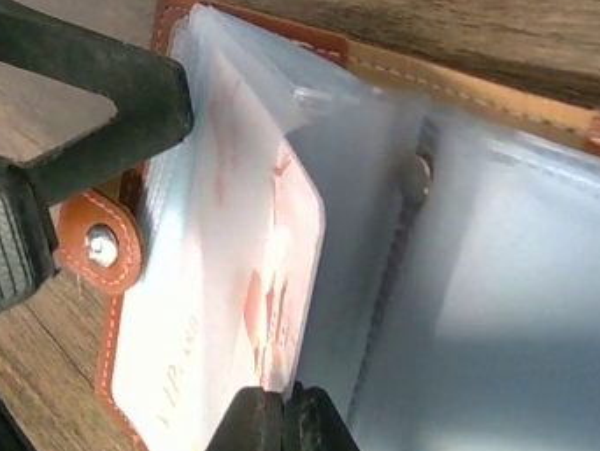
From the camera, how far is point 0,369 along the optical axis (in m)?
0.238

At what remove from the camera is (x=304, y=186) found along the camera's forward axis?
89 mm

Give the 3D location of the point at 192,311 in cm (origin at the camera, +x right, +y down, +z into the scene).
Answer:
(-2.0, 1.6, 12.8)

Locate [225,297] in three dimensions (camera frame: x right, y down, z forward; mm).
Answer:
(-12, 12, 113)

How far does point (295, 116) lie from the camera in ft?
0.302

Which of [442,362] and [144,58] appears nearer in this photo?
[442,362]

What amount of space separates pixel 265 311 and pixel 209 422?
0.034 meters

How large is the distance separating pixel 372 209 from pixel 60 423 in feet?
0.491

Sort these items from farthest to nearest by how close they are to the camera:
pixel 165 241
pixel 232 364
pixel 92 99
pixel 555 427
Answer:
1. pixel 92 99
2. pixel 165 241
3. pixel 232 364
4. pixel 555 427

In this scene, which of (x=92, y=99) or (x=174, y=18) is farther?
(x=92, y=99)

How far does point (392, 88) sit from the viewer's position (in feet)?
0.330

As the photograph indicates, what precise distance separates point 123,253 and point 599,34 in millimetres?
99

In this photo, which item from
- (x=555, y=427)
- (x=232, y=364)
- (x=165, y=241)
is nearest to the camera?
(x=555, y=427)

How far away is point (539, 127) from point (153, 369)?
94 millimetres

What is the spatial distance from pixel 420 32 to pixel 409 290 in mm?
38

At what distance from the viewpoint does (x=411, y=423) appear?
10.1 cm

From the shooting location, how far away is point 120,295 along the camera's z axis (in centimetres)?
15.1

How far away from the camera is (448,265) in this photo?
9.3cm

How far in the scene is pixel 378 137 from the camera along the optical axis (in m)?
0.092

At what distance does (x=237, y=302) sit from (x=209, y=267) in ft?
0.045

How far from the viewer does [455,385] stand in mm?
94

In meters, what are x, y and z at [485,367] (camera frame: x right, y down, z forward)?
(0.024, 0.018, 0.091)
